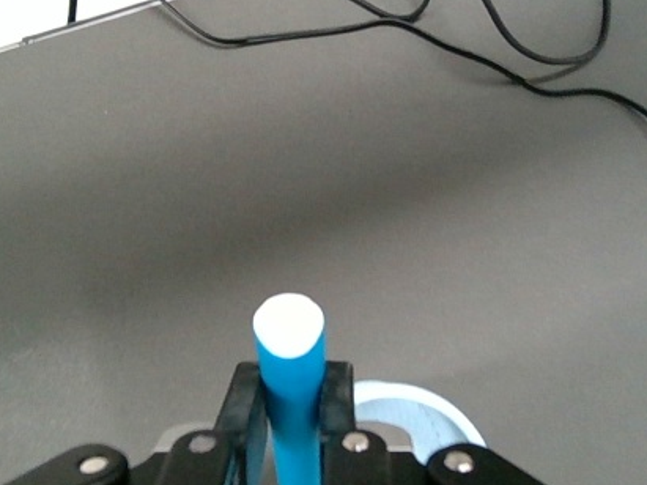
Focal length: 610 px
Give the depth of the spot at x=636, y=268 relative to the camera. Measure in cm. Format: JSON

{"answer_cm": 37.8}

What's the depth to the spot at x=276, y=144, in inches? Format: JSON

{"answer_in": 15.2}

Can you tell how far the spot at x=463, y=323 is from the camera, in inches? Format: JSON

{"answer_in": 14.5}

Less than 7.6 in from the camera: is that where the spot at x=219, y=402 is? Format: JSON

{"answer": false}

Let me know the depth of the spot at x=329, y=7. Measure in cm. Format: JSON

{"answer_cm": 40.8}

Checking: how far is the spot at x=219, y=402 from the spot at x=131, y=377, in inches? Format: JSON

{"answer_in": 2.1}

